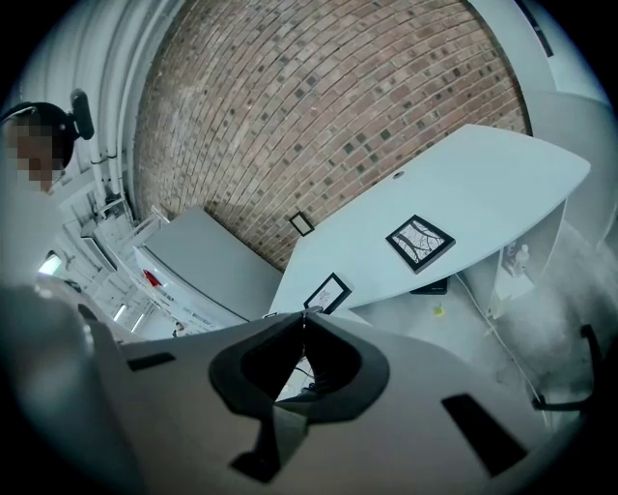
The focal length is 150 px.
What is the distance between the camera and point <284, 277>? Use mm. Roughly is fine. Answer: The depth of point <284, 277> is 784 mm.
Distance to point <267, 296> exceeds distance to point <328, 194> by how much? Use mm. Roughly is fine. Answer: Seen from the camera, point <267, 296> lies further off than point <328, 194> by about 244 mm.
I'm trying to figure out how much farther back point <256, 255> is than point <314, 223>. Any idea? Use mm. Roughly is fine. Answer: Subtracting the depth of point <314, 223> from that of point <256, 255> gives 210 mm.
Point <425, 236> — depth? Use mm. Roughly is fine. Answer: The depth of point <425, 236> is 296 mm.
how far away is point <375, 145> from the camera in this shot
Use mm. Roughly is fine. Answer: From the lens, point <375, 145> is about 591 mm away.
